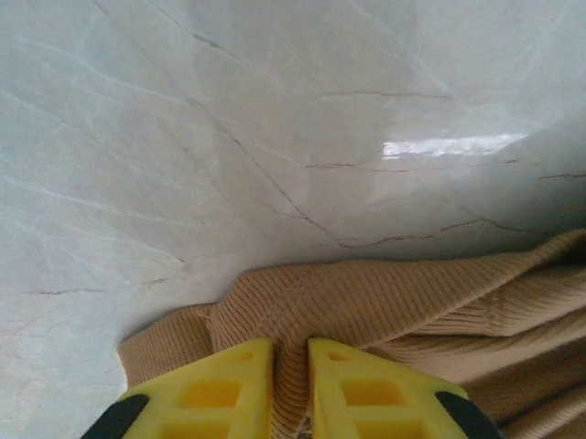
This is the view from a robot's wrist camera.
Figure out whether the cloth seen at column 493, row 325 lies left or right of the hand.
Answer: I'm going with right.
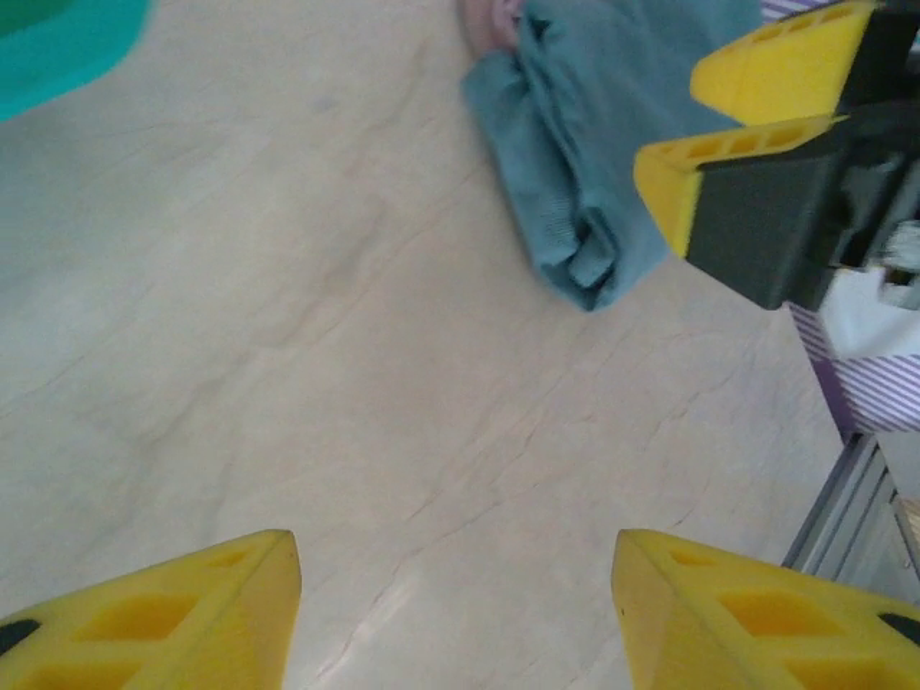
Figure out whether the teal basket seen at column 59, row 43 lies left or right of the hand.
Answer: I'm going with left.
